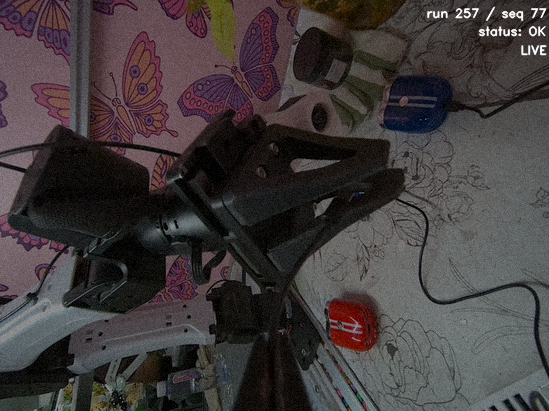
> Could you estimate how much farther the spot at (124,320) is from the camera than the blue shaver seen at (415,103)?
12.5 centimetres.
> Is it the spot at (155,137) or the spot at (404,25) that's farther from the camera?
The spot at (155,137).
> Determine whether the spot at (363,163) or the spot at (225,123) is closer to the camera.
The spot at (363,163).
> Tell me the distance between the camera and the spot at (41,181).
14.8 centimetres.
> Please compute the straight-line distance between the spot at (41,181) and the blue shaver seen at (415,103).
31.3 centimetres.
